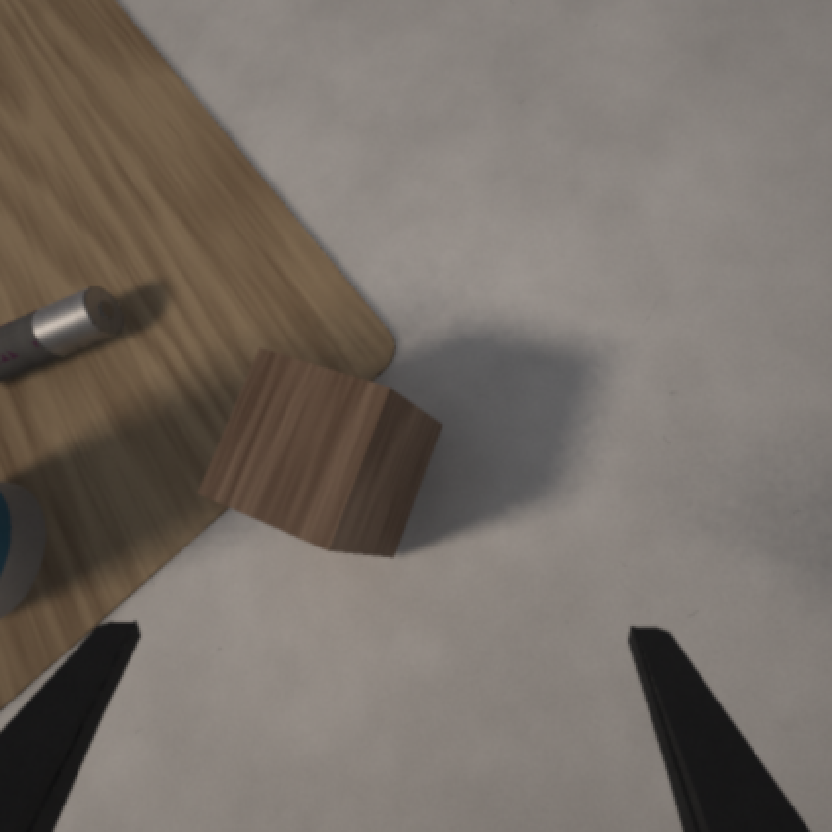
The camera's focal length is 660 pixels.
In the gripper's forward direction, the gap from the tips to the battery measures 15.0 cm.
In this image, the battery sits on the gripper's left.
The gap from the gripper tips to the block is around 6.3 cm.
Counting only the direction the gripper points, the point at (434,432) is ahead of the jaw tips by 9.2 cm.
